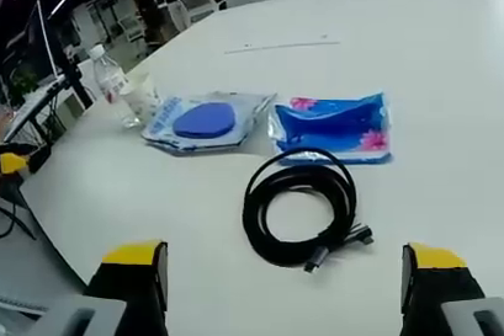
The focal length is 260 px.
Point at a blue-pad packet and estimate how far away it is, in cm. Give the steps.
Position in the image: (348, 128)
Opposite edges: (270, 133), (388, 128)
Size in pixels = sqrt((388 - 270)^2 + (133 - 128)^2) = 118 px
Physical size ≈ 13.7 cm
Depth = focal length * physical size / size in pixels = 260 * 13.7 / 118 = 30.2 cm
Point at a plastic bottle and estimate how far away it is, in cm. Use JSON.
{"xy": [115, 85], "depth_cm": 41.3}
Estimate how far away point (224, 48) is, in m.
0.66
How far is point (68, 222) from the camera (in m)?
0.29
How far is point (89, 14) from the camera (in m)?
3.63
